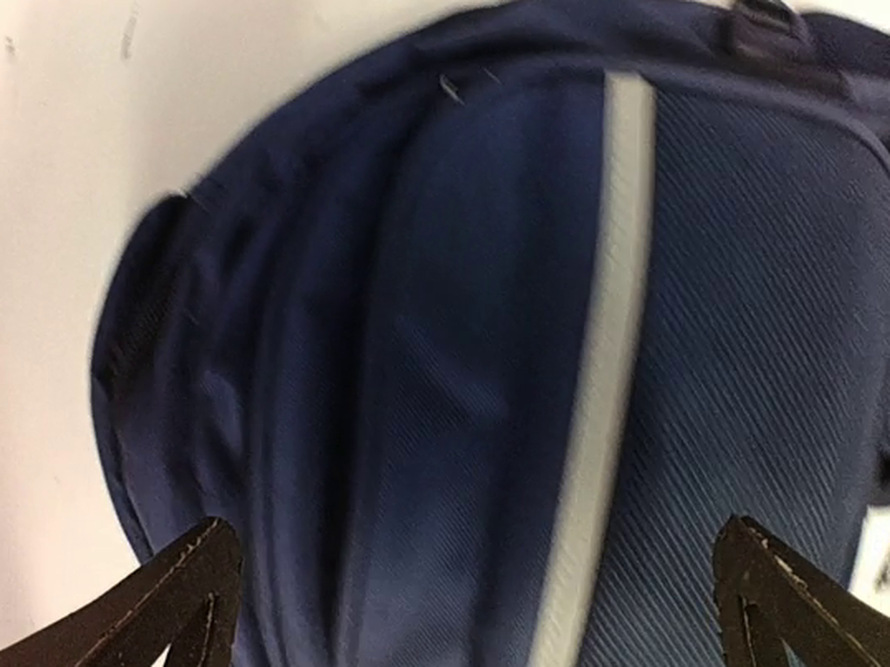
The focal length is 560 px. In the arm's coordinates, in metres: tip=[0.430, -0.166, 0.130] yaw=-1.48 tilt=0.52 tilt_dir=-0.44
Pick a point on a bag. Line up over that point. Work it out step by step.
Bag: pixel (591, 277)
Going straight down, the gripper lands at: (431, 459)
Gap right in the picture ≈ 0.042 m
Gap up in the picture ≈ 0.048 m
Picture right, in the arm's axes = (cos(yaw), sin(yaw)) = (cos(-1.48), sin(-1.48)) = (0.091, -0.996)
Picture up, in the arm's axes = (-sin(yaw), cos(yaw)) = (0.996, 0.091)
Move = gap right × picture right + gap up × picture up = 0.042 × (0.091, -0.996) + 0.048 × (0.996, 0.091) = (0.052, -0.037) m
Goal = tip + move = (0.430, -0.166) + (0.052, -0.037) = (0.482, -0.203) m
Distance to move = √(0.052² + (-0.037)²) = 0.064 m
Lined up already (within 0.02 m)? 0.064 ≥ 0.02, so no
